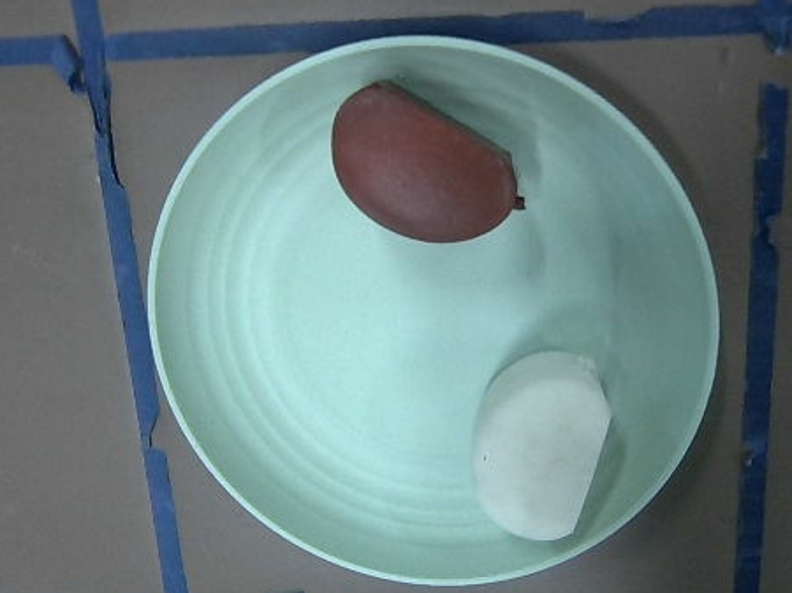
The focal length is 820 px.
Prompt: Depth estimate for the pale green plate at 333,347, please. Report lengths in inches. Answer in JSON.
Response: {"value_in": 12.4}

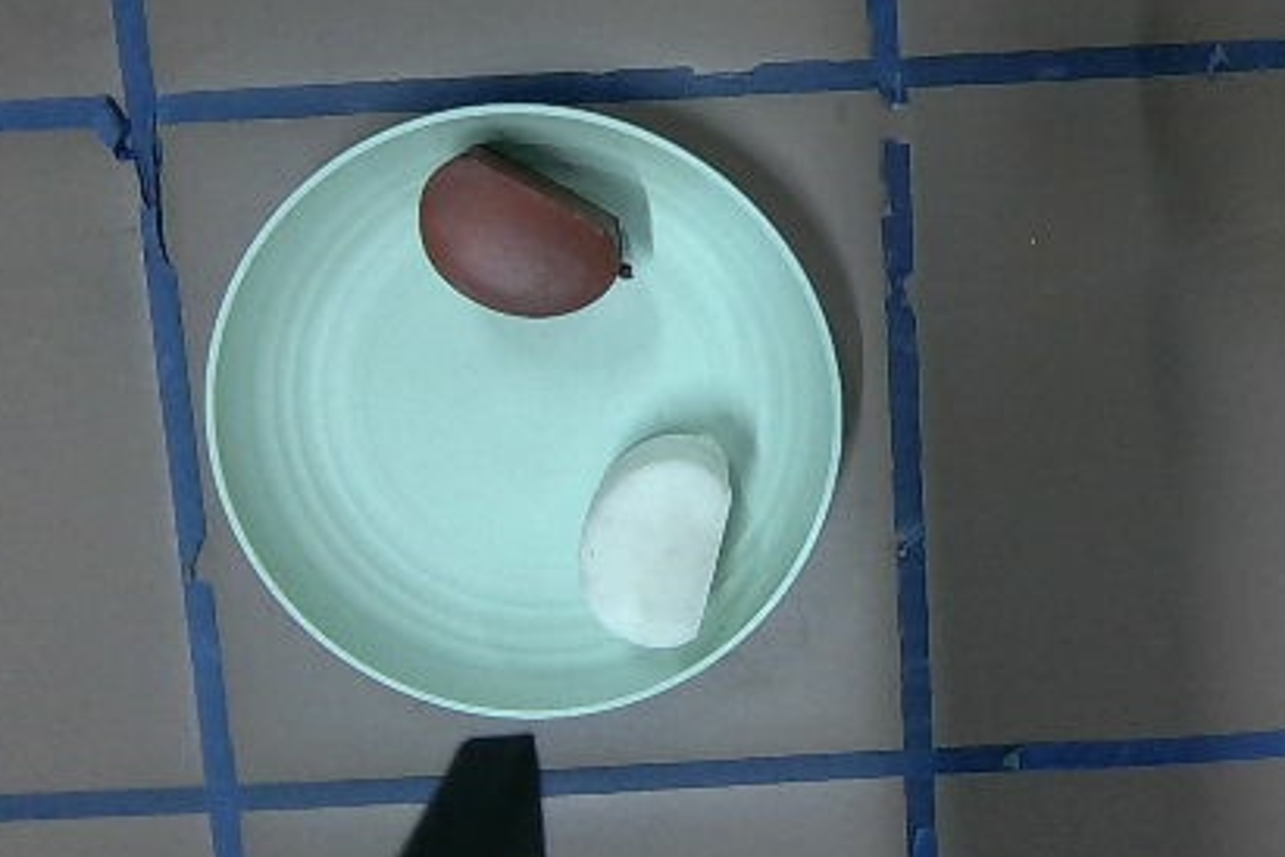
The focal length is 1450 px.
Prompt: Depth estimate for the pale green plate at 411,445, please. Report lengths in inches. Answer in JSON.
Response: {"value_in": 19.1}

